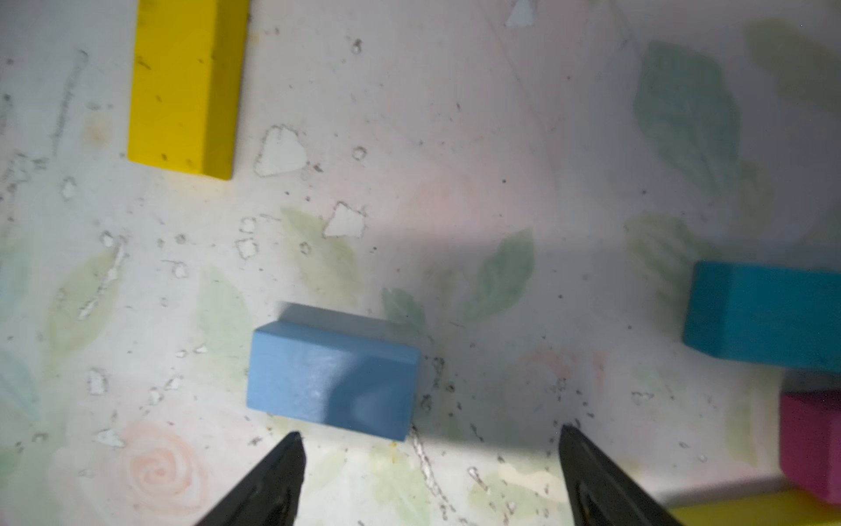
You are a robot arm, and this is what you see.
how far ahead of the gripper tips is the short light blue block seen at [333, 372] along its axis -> 1.4cm
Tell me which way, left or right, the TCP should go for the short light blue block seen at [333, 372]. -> left
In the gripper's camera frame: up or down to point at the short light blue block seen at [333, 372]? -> up
